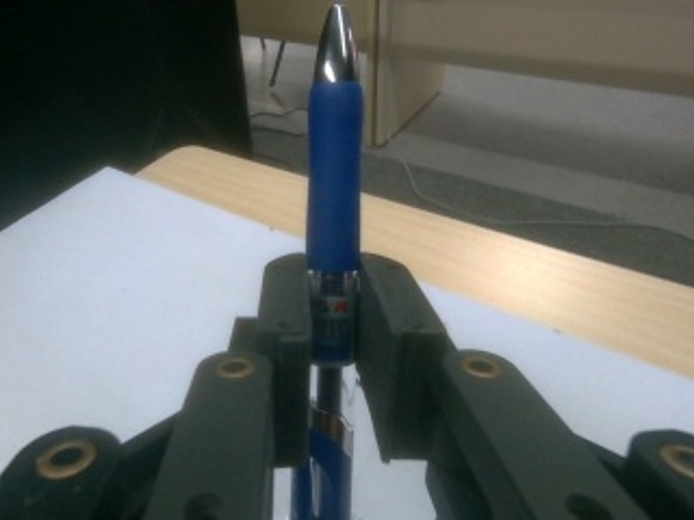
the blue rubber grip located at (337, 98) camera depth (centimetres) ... 8.6
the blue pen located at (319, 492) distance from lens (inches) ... 3.5
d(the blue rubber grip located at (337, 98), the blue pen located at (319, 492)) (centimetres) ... 7.4
